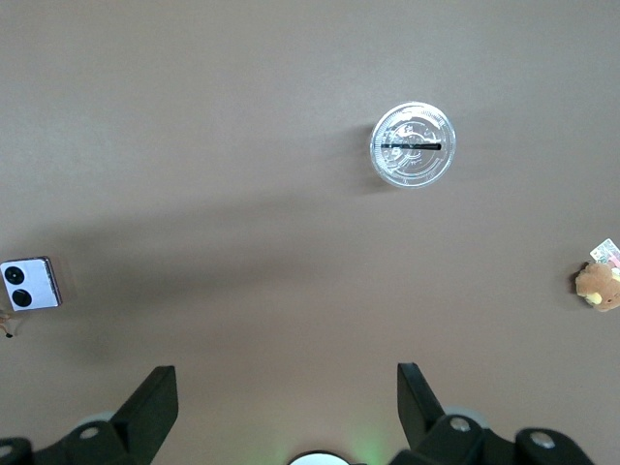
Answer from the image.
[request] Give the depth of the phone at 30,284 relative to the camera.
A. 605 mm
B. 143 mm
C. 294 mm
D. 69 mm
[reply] A.
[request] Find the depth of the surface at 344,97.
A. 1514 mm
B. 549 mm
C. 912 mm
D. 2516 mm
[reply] B.
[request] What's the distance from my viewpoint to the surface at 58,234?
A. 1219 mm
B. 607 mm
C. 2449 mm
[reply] B.
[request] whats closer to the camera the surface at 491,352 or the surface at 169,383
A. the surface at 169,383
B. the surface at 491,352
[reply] A.
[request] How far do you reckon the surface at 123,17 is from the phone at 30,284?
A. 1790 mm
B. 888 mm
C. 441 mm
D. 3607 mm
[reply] C.
